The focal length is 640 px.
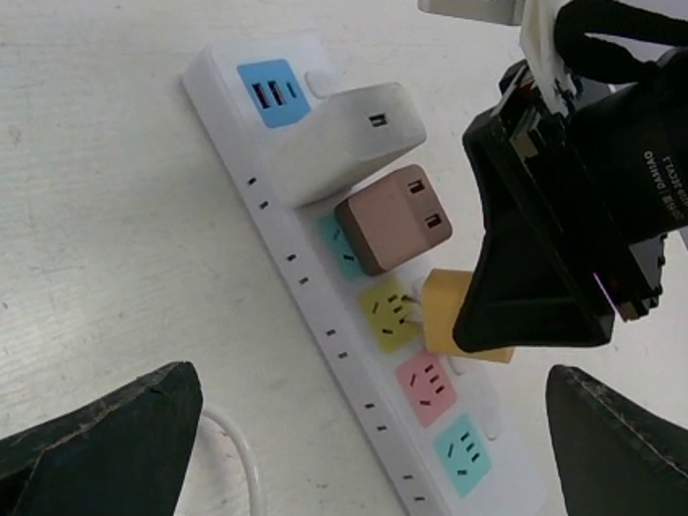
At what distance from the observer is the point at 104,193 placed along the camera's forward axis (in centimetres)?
28.9

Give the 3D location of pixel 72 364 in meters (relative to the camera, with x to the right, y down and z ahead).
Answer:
(-0.107, 0.042, 0.256)

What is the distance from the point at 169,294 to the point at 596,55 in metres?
0.199

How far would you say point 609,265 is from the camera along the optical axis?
0.227m

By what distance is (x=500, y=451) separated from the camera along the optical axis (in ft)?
1.125

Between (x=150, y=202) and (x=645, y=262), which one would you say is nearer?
(x=645, y=262)

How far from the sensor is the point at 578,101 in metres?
0.226

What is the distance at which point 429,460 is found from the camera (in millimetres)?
310

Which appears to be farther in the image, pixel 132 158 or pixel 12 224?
pixel 132 158

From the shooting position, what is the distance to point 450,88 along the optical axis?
0.483m

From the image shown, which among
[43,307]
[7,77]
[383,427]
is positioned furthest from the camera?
[383,427]

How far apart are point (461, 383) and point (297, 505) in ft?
0.362

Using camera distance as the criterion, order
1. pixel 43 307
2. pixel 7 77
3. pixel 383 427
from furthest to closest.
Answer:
pixel 383 427 > pixel 7 77 > pixel 43 307

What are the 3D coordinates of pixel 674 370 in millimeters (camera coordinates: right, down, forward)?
(308, 105, 564)

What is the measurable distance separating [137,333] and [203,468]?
0.064 metres

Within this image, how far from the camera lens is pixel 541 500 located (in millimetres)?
352

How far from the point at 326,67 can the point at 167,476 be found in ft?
0.893

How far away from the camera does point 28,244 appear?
0.262 metres

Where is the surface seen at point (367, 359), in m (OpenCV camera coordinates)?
(0.012, 0.050, 0.310)

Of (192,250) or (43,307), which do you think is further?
(192,250)

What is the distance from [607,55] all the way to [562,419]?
13.9 cm

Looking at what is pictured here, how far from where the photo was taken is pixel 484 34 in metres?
0.541

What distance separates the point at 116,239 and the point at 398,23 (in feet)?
0.918
